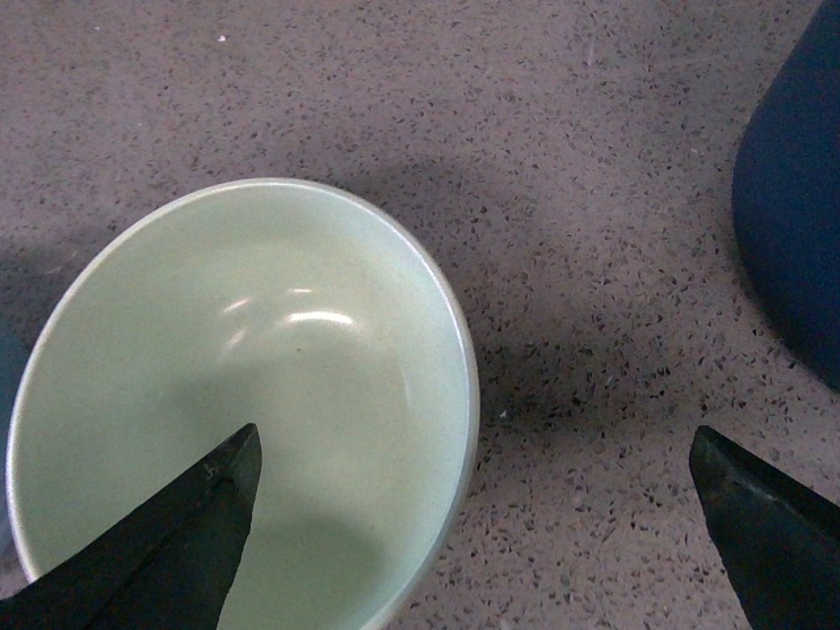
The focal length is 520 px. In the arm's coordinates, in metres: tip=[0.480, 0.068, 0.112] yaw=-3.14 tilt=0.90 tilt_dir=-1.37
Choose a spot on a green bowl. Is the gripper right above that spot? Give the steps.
Green bowl: pixel (276, 305)
Going straight down, the gripper lands at: (475, 449)
Error right in the picture ~ -0.074 m
Error up in the picture ~ 0.055 m
Picture right, in the arm's axes = (cos(yaw), sin(yaw)) = (cos(-3.14), sin(-3.14)) = (-1.000, -0.002)
Picture up, in the arm's axes = (-sin(yaw), cos(yaw)) = (0.002, -1.000)
Move = error right * picture right + error up * picture up = -0.074 * (-1.000, -0.002) + 0.055 * (0.002, -1.000) = (0.074, -0.055) m
New position = tip + move = (0.480, 0.068) + (0.074, -0.055) = (0.554, 0.013) m
Distance to move = sqrt(0.074**2 + (-0.055)**2) = 0.092 m
Lined up (within 0.02 m)? 0.092 >= 0.02, so no
